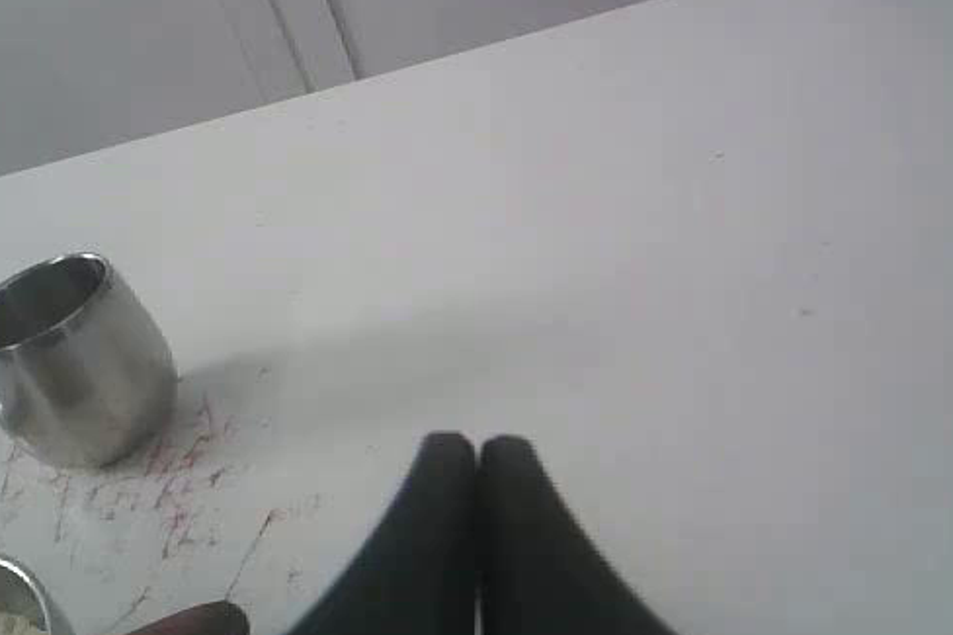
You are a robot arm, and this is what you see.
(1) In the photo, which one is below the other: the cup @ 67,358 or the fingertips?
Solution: the fingertips
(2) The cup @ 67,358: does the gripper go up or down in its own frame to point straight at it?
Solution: down
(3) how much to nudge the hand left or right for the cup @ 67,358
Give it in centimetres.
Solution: left 16.2 cm
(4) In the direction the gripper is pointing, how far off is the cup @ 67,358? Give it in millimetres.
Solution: 254 mm
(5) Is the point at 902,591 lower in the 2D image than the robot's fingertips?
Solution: yes
